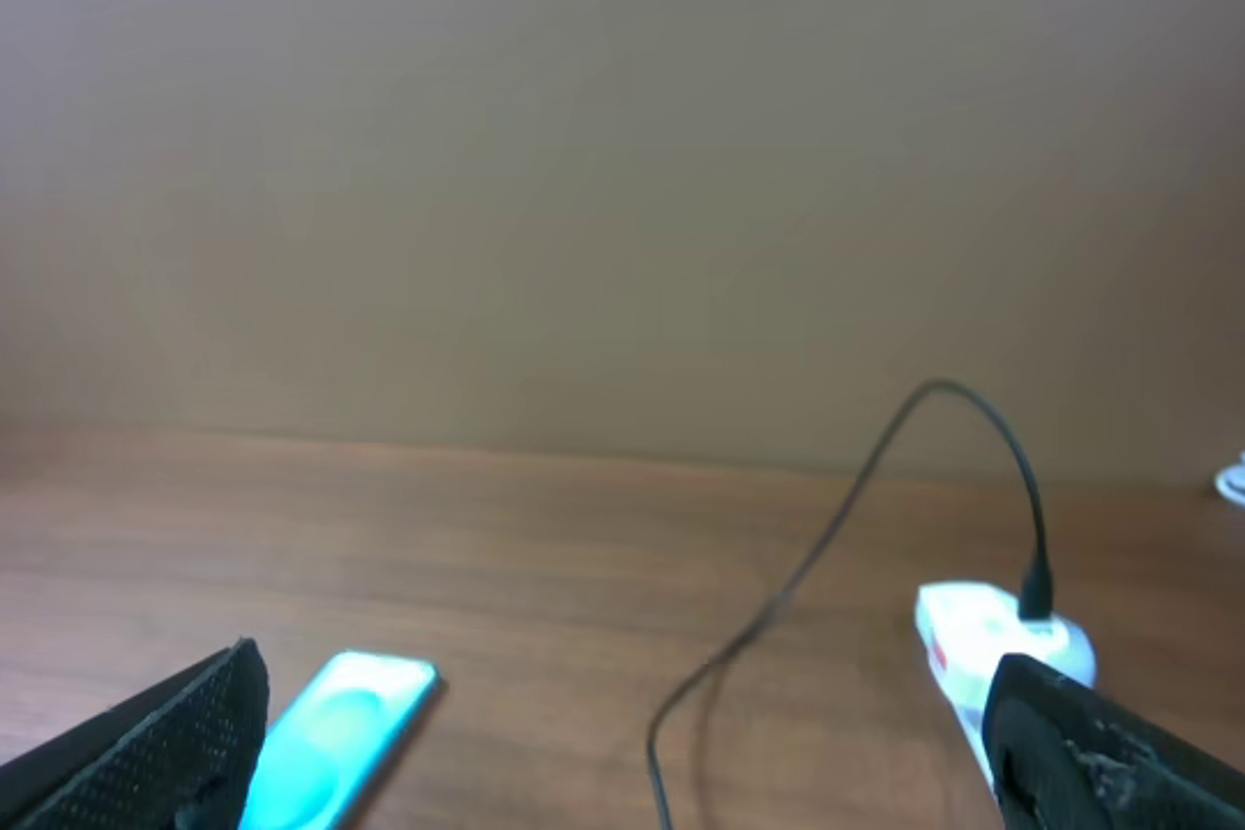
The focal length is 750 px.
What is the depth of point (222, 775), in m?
0.085
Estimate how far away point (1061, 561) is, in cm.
51.2
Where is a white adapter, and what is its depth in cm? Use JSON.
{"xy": [969, 623], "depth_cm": 37.1}
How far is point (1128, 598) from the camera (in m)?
0.472
